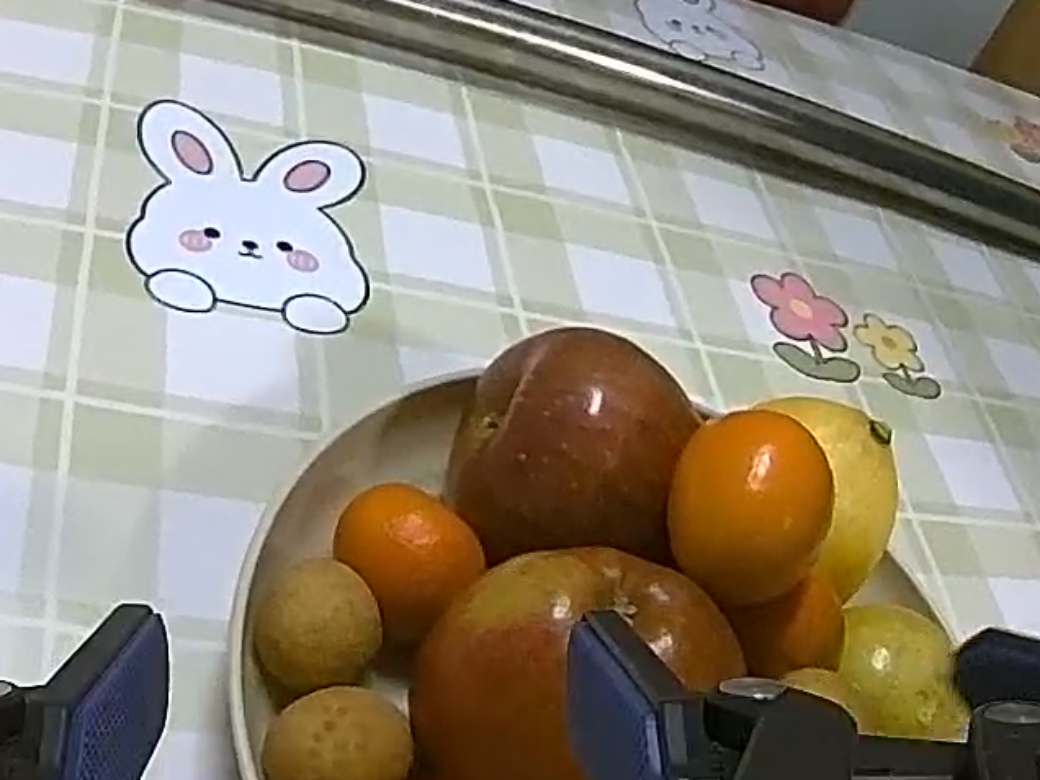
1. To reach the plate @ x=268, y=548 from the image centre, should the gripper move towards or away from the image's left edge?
towards
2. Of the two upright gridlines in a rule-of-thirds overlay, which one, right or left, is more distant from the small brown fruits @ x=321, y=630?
right
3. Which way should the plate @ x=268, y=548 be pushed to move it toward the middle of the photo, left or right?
right
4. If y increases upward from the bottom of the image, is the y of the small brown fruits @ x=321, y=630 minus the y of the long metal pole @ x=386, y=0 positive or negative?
negative
